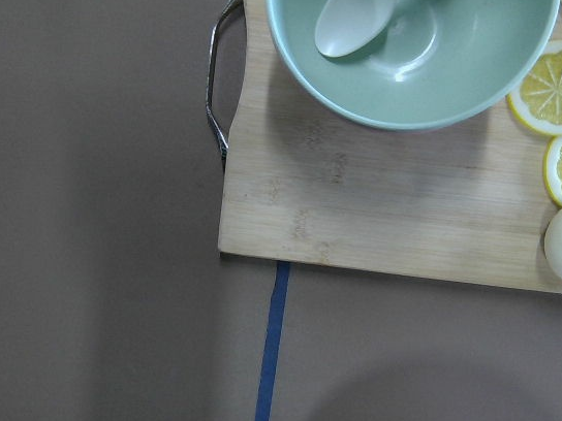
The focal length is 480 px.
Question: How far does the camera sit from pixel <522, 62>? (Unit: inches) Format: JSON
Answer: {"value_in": 8.8}

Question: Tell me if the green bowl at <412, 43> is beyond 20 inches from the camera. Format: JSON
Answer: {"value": false}

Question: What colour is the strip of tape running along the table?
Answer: The strip of tape is blue.

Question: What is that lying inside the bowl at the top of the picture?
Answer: A white spoon

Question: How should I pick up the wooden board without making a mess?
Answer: Take the bowl and the other loose items off first, then lift the board level with a firm grip on both sides.

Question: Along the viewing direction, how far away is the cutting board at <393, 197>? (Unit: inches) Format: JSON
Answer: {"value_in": 11.8}

